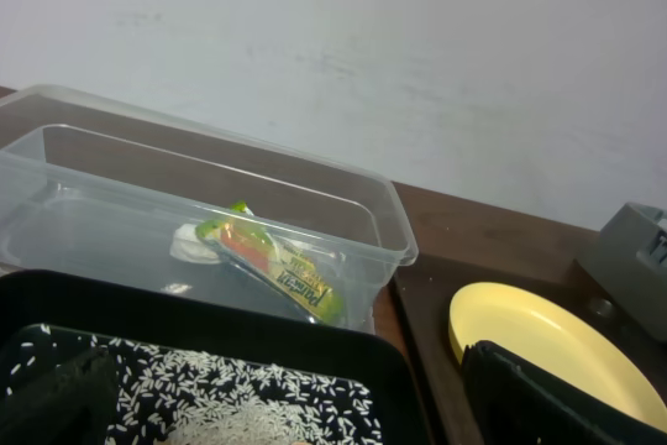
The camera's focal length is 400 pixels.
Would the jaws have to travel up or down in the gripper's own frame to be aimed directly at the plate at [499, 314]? Down.
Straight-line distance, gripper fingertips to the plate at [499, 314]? About 38.2 cm.
